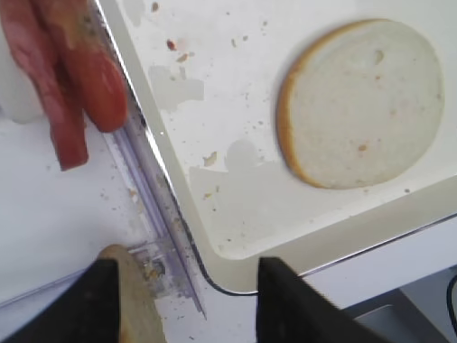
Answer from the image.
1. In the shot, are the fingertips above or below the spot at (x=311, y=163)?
Below.
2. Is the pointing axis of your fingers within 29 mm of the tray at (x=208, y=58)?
No.
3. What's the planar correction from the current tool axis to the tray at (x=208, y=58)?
Right by 1.2 cm, up by 4.9 cm.
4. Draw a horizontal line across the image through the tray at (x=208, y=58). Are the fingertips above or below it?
Below.
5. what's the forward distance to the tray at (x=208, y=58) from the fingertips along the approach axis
13.8 cm.
